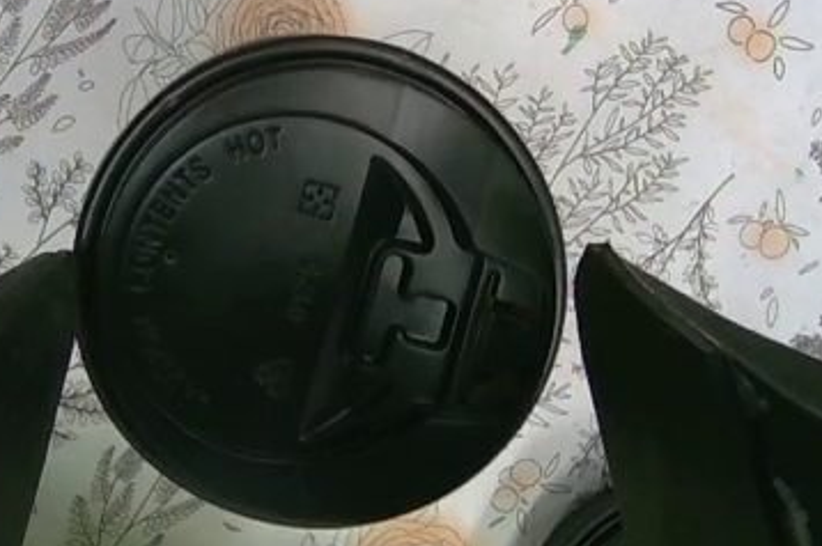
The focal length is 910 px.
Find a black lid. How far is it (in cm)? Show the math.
Location: (320, 239)
Edges: (321, 40), (321, 524)
Apparent span = 524 − 40 = 484 px
Actual span ≈ 8.3 cm
Depth = focal length × actual span / apparent span = 910 × 8.3 / 484 = 15.6 cm
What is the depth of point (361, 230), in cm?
15.3
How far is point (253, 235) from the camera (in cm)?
15.2
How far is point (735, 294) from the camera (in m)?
0.279
